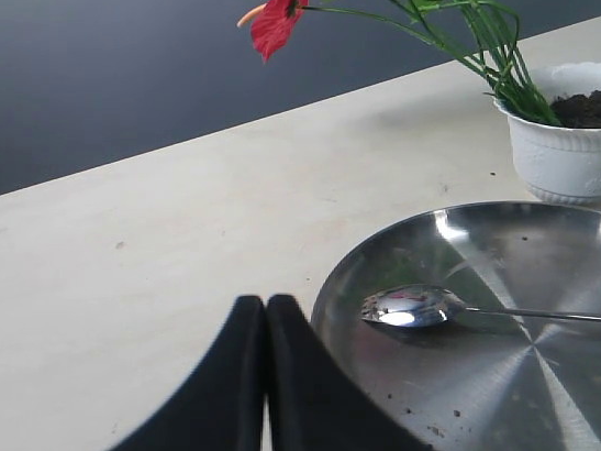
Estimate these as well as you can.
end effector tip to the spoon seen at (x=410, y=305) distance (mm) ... 265
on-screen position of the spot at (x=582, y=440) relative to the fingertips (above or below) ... below
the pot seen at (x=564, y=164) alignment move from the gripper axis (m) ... 0.234 right and 0.056 down
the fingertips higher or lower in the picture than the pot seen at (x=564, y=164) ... lower
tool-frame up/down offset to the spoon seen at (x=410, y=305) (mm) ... 125 down
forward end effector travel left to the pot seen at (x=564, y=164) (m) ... 0.300
